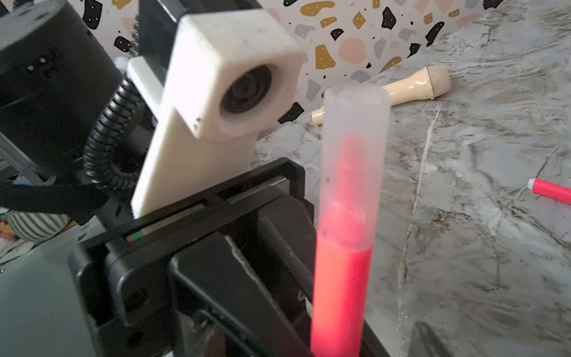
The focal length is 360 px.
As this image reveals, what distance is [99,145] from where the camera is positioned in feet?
0.479

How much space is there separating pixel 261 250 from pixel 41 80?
0.111 metres

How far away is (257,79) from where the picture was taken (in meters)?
0.106

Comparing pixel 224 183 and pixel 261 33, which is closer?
pixel 261 33

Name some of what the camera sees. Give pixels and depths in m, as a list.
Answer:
- pen (342,285): 0.094 m

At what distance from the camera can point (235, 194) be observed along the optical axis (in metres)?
0.161

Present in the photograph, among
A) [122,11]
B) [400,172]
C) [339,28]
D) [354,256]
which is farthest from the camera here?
[339,28]

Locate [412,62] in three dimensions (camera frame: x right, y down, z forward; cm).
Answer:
(24.0, -20.5, 63.4)

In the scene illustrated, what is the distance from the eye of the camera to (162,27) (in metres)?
0.102

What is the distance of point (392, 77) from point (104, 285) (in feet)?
1.955

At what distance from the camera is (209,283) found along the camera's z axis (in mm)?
121

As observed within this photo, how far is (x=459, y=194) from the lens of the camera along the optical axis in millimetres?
422

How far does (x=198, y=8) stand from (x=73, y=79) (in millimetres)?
92

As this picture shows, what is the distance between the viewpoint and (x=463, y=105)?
1.678 ft

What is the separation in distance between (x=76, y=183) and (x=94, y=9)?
1.640 ft

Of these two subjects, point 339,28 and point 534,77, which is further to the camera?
point 339,28

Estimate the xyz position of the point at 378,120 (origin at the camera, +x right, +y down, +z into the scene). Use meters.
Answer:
(0.021, -0.012, 0.076)

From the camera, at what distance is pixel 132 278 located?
0.398ft
